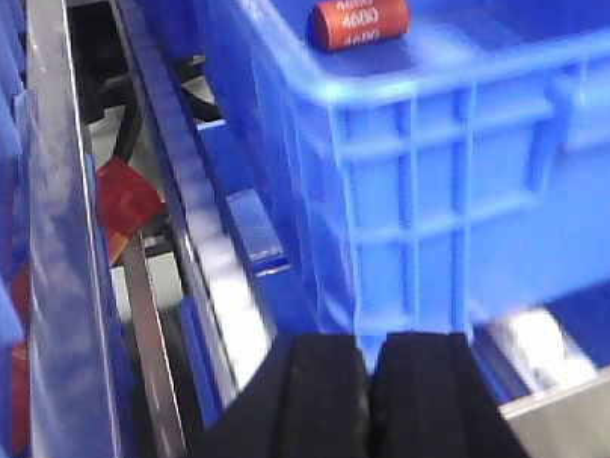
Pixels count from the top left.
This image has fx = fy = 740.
depth from camera for the blue bin near (571,142)
Answer:
Approximately 0.320 m.
What's the distance to the red printed cylinder near (360,18) from the camera position?
Answer:
Approximately 0.653 m.
Work out which of pixel (385,434) and pixel (258,35) is closer to the camera.
Answer:
Pixel (385,434).
So how far away from us is pixel (352,348) in this picture?
Answer:
Approximately 0.108 m.
Range to pixel (212,281)?
Answer:
Approximately 0.434 m.
